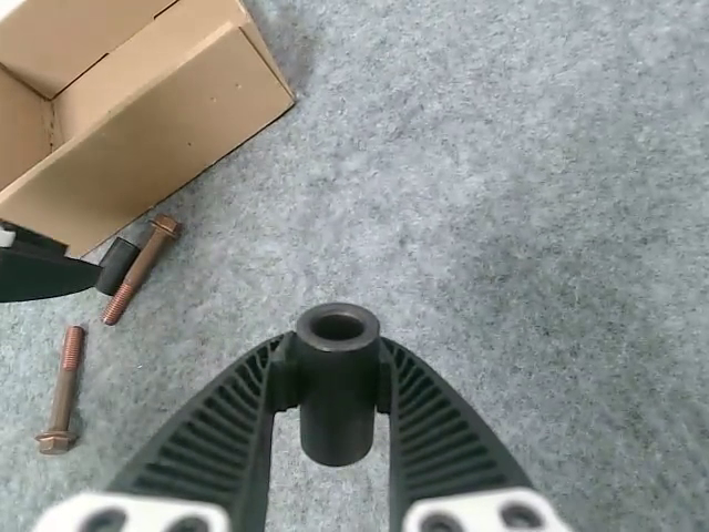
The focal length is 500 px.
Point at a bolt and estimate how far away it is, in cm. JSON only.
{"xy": [166, 229], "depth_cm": 30.6}
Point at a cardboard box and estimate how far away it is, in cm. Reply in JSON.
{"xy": [92, 154], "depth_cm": 28.3}
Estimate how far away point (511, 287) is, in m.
0.229
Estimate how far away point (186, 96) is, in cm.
27.9
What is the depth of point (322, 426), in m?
0.123
